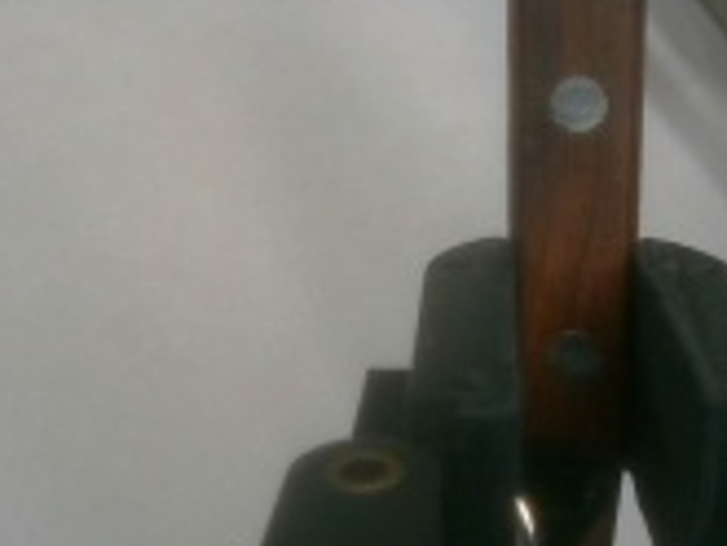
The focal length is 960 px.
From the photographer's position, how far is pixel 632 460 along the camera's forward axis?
88 millimetres

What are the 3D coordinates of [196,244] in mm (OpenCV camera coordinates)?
(-36, -6, 216)

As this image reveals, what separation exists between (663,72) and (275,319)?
0.102 metres

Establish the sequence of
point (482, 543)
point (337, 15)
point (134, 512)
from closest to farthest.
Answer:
point (482, 543)
point (134, 512)
point (337, 15)

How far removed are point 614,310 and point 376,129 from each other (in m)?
0.136

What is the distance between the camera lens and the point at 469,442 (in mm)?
71

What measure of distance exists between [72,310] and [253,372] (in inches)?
1.66

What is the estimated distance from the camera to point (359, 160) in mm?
215

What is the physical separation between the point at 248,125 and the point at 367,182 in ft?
0.101

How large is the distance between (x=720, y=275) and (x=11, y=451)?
16.7 cm

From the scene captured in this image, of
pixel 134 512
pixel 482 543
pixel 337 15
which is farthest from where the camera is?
pixel 337 15

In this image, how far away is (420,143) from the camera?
214 mm

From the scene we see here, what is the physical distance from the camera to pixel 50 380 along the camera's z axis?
0.213 meters

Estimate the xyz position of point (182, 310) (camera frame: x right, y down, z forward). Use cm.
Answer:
(-3.8, 0.8, 21.2)

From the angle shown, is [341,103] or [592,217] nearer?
[592,217]

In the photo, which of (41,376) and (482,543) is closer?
(482,543)

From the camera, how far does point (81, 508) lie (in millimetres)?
204

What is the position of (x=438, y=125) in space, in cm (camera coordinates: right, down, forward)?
(1.7, -3.3, 21.4)

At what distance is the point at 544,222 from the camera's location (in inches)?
3.35

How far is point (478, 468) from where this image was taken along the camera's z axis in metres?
0.072

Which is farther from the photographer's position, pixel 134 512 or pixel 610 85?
pixel 134 512

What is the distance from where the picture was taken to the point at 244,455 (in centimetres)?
20.2

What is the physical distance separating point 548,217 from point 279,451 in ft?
0.420
